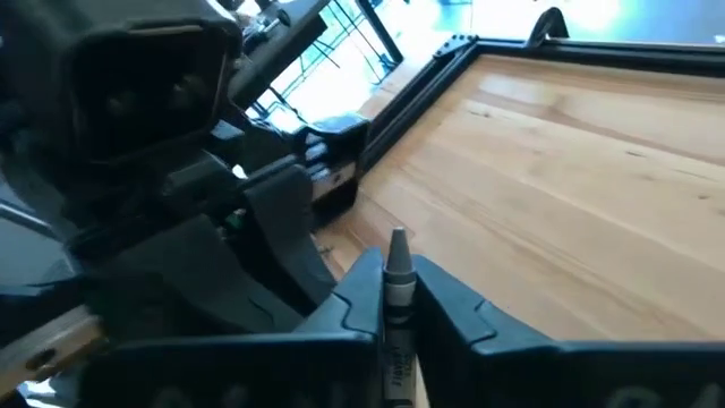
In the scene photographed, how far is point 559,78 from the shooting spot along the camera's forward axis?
1.577ft

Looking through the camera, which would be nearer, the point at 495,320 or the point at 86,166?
the point at 495,320

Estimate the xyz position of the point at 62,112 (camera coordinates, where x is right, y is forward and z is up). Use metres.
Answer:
(-0.075, 0.089, 0.022)

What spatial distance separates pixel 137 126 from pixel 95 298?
0.048 m

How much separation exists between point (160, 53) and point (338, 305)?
0.078 metres

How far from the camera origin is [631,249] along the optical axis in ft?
1.028

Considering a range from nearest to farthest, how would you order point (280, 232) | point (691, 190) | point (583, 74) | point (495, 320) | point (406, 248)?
point (495, 320)
point (406, 248)
point (280, 232)
point (691, 190)
point (583, 74)

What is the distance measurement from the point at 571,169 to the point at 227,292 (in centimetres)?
39.2

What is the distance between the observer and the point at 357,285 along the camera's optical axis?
8.1cm

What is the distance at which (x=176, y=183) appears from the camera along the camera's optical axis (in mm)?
110

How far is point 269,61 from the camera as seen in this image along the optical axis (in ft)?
2.872

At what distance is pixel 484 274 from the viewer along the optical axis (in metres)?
0.378

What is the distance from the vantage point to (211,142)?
0.132 meters

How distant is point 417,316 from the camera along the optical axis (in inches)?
3.61

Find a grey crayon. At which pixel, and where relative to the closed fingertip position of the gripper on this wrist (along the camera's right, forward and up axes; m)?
[395,282], offset (-0.004, -0.020, -0.001)

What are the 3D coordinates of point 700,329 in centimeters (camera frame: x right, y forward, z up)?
(23.4, 25.8, -8.9)

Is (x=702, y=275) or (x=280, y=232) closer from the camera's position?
(x=280, y=232)

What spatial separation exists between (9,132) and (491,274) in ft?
1.193
